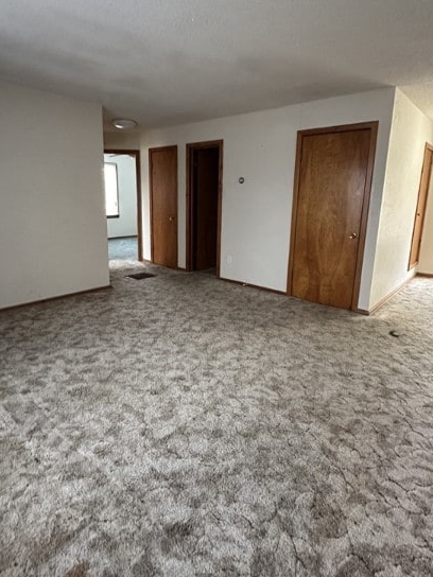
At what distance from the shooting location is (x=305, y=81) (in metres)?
3.06

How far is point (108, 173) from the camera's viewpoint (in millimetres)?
8623

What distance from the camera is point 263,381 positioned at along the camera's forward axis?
256 cm

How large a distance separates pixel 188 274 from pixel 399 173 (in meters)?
3.33

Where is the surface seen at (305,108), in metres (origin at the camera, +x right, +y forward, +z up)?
(1.05, 3.83, 2.16)

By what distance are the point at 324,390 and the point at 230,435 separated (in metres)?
0.82

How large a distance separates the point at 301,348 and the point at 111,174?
7.63 metres

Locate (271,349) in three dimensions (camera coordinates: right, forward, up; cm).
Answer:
(48, 304, -52)

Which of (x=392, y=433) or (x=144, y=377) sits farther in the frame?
(x=144, y=377)

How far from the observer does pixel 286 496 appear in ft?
5.42

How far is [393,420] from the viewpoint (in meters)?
2.19

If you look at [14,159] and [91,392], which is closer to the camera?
[91,392]

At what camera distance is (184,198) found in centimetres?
548

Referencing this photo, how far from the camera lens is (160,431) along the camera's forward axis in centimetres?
203

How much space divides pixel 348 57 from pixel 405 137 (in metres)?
1.72

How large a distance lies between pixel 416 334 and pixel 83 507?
10.7 ft

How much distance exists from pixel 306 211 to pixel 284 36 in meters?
2.18

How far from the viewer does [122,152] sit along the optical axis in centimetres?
588

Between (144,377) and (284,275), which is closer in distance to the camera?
(144,377)

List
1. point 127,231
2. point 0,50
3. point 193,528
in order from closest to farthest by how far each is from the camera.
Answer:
1. point 193,528
2. point 0,50
3. point 127,231

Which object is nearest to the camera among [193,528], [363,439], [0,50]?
[193,528]

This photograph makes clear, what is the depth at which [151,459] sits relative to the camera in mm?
1827

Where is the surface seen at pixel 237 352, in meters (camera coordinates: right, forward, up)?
(0.17, 2.97, -0.54)
